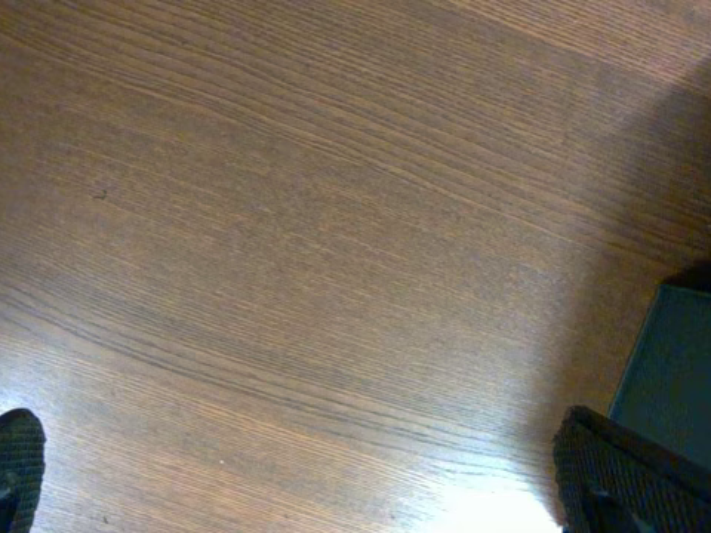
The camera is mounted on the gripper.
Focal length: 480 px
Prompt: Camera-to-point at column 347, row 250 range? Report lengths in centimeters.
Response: Around 30.1 cm

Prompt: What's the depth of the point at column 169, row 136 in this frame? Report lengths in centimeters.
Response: Around 28.4 cm

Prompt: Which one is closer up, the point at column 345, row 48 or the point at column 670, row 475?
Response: The point at column 670, row 475

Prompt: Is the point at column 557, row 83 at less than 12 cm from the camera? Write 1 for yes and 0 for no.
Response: 0

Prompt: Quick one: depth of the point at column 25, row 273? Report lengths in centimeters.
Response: Around 28.8 cm

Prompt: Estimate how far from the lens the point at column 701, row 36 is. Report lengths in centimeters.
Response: Around 29.7 cm

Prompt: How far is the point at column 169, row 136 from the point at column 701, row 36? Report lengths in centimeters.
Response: Around 32.0 cm

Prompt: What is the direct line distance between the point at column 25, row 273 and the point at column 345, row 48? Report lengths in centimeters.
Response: Around 24.4 cm

